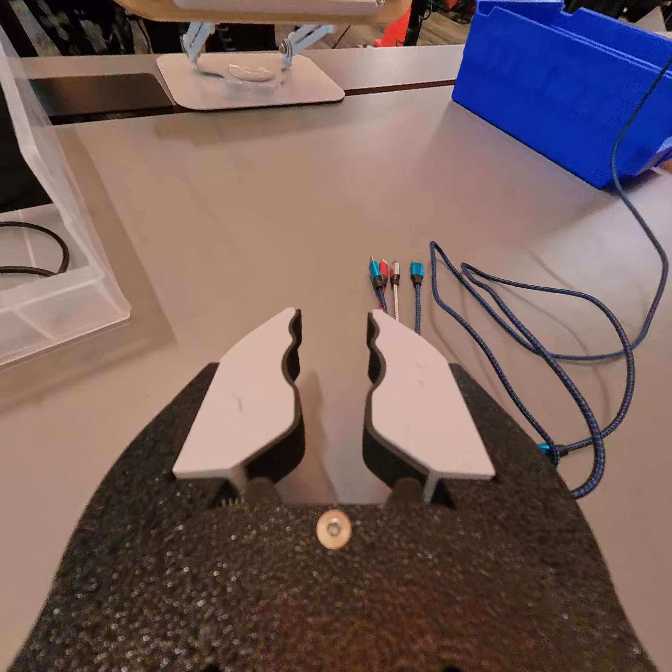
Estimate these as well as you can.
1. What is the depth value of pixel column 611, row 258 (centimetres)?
Around 28.2 centimetres.
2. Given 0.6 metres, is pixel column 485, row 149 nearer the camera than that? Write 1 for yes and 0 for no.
1
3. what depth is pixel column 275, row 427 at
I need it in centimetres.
Around 7.1 centimetres.
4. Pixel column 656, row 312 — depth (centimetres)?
24.8 centimetres.
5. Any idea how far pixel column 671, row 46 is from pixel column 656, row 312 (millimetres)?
It comes to 422 millimetres.
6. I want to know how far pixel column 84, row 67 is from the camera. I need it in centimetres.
It's about 35.4 centimetres away.
